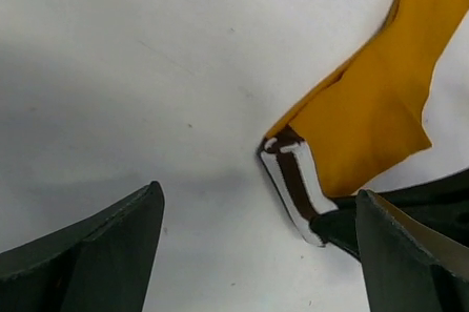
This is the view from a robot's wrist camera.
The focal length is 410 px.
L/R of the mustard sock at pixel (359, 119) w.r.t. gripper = Right.
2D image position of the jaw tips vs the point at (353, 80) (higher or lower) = Lower.
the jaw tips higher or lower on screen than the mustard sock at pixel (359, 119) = Lower.
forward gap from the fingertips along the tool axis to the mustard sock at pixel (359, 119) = 4.1 in.
